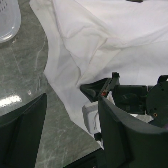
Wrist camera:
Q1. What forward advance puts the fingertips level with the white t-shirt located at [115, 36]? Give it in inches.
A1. About 11.2 in

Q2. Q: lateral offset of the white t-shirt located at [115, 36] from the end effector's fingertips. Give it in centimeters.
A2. Right: 11.0 cm

